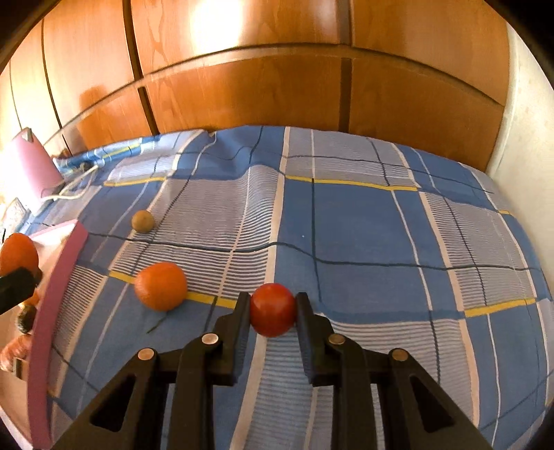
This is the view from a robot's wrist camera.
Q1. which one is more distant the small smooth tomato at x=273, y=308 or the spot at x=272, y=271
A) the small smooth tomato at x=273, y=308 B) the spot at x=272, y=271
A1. B

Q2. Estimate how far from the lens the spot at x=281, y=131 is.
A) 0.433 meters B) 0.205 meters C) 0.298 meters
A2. C

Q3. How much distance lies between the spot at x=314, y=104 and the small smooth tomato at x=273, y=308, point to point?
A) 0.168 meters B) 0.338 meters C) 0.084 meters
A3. B

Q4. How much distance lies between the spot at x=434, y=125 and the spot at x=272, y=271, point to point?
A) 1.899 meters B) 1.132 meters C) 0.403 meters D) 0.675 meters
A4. C

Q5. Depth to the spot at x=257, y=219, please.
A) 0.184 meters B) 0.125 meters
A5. A

